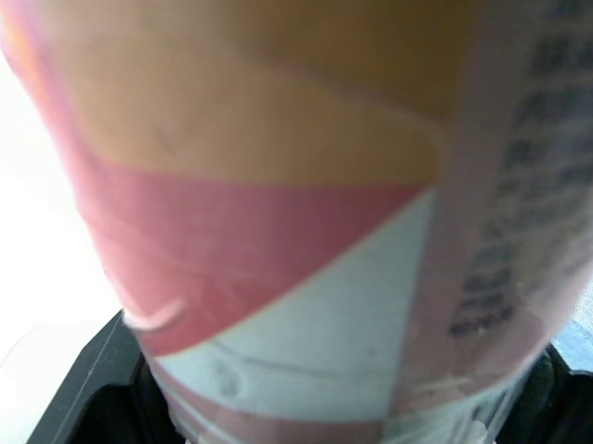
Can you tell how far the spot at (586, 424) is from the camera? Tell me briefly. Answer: The spot at (586, 424) lies at roughly 2.4 inches from the camera.
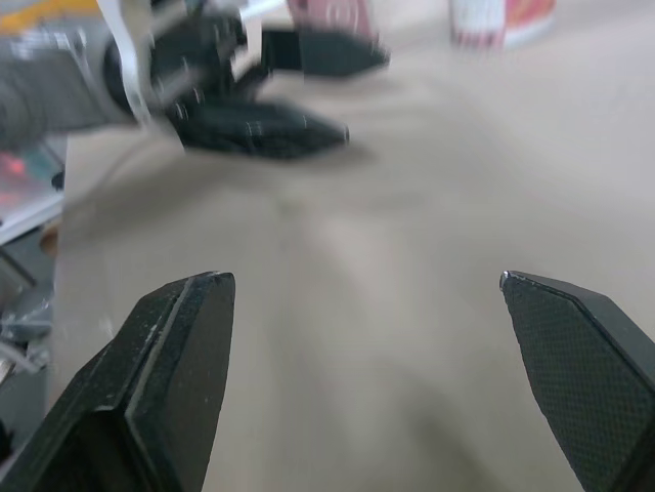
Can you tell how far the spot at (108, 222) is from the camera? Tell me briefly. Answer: The spot at (108, 222) lies at roughly 8.9 inches from the camera.
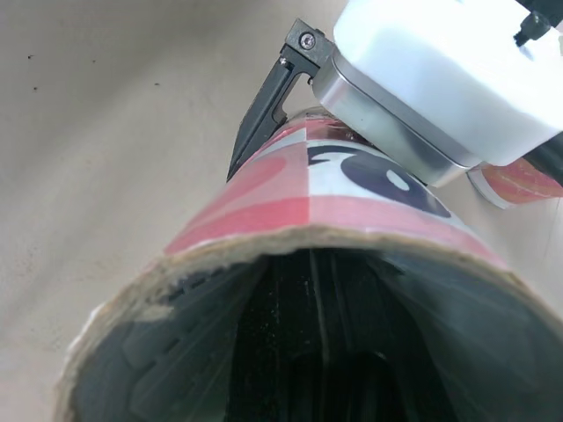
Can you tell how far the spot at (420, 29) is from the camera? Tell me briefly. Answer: The spot at (420, 29) lies at roughly 2.2 inches from the camera.
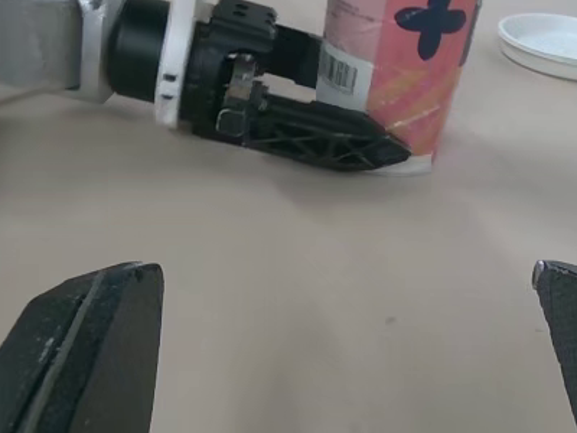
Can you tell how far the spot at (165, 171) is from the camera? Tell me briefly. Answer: The spot at (165, 171) lies at roughly 10.1 inches from the camera.
